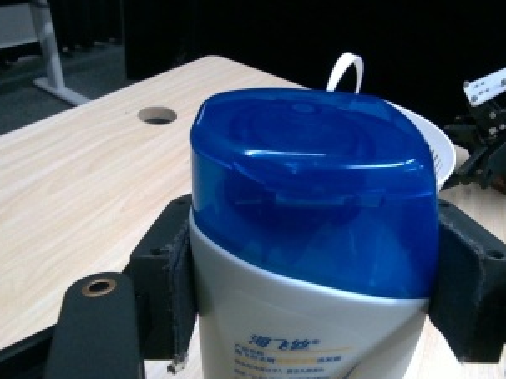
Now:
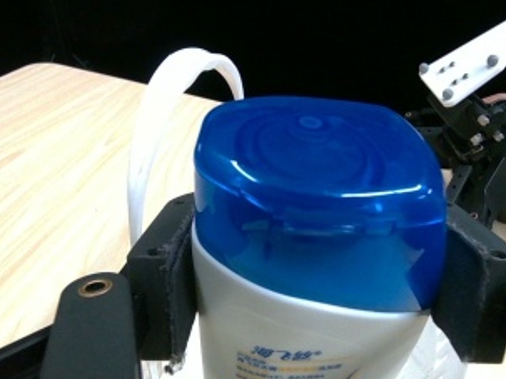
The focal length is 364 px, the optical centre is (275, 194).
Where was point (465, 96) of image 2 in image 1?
[485, 100]
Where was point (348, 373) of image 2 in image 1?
moved
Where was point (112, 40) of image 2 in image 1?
[232, 47]
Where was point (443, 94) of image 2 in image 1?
[471, 98]
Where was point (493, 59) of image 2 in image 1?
[504, 81]
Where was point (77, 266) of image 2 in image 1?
hidden
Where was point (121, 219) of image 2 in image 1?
hidden
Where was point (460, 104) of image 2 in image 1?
[481, 105]
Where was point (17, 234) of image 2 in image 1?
hidden
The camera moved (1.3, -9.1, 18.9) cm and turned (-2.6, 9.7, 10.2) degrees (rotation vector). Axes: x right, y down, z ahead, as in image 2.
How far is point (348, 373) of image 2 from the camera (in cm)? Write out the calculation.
Match in image 1: it moved, so can't triangulate
Depth ≈ 7.9 cm
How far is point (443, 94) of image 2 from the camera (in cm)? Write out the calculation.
Match in image 1: (471, 98)
Lens distortion: small
With the camera's turn undone = (471, 98) rotated by (2.6, -9.7, -10.2) degrees = (380, 61)
Shift in x = 380 - 443 = -63 px
Pixels from centre = 380 - 275 = 105 px
Depth = (focal length · move right - pixels from centre · move ahead) / shift = (364 · 1.3 - 105 · 18.9) / (-63) = (473.2 - 1984.5) / (-63) = -1511.3 / (-63) = 24.0 cm
